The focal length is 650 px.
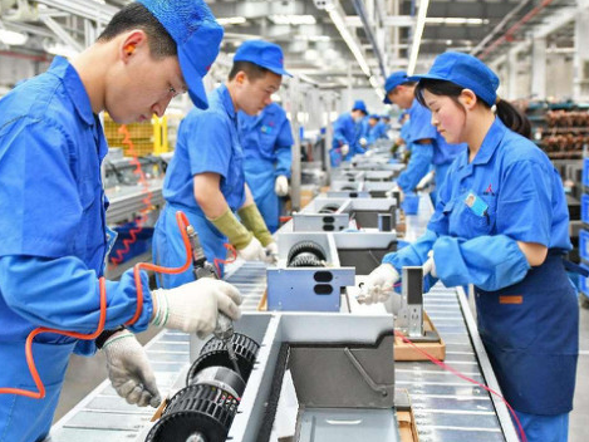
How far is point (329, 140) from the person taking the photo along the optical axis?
30.8ft

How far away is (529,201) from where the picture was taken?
1826 mm

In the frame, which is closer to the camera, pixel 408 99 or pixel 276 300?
pixel 276 300

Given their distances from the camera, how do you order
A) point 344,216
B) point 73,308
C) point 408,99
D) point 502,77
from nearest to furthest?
1. point 73,308
2. point 344,216
3. point 408,99
4. point 502,77

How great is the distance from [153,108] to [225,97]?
159cm

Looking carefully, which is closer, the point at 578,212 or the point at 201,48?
the point at 201,48

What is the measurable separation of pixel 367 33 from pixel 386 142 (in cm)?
984

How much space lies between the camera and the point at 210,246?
2922 mm

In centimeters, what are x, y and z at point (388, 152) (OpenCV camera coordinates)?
(170, -123, 1162)

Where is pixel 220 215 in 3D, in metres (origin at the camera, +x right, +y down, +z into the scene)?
(-0.31, -0.02, 2.73)

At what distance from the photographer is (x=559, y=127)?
913cm

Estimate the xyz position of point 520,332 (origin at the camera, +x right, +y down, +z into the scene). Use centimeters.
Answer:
(69, 34, 197)

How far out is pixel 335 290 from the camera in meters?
2.04

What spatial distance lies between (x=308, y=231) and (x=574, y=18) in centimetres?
1151

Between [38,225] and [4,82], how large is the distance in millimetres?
14262

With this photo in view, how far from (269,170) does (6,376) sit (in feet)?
15.9

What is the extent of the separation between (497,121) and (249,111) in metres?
1.30

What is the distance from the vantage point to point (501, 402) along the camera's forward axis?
177 cm

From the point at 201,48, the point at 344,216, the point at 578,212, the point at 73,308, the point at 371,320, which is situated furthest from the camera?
the point at 578,212

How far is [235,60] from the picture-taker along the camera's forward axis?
2899mm

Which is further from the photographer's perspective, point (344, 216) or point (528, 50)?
point (528, 50)

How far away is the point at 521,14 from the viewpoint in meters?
11.9

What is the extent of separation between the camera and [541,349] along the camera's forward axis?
196 centimetres
